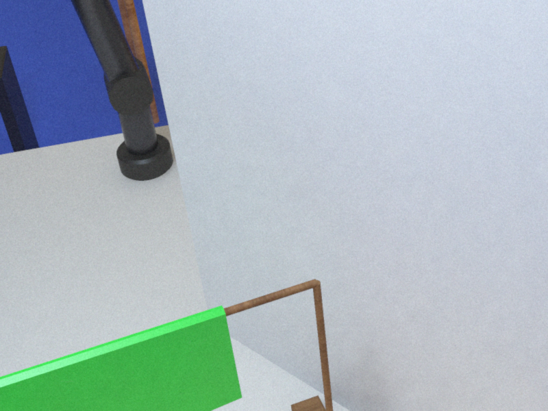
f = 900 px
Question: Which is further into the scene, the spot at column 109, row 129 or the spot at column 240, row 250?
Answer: The spot at column 109, row 129 is the more distant one.

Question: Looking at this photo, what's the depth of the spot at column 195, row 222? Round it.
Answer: About 0.9 m from the camera.

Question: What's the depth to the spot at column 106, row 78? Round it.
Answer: Estimated at 1.2 m.

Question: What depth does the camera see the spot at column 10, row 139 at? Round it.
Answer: Its depth is about 2.6 m.

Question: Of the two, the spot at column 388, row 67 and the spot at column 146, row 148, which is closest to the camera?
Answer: The spot at column 388, row 67 is the nearer one.

